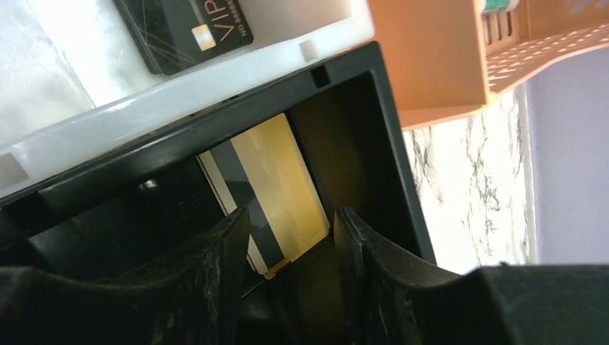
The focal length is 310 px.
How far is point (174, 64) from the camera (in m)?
0.149
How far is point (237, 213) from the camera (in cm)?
13.2
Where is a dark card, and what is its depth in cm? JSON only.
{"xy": [184, 31], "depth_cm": 15.0}
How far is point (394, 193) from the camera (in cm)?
15.0
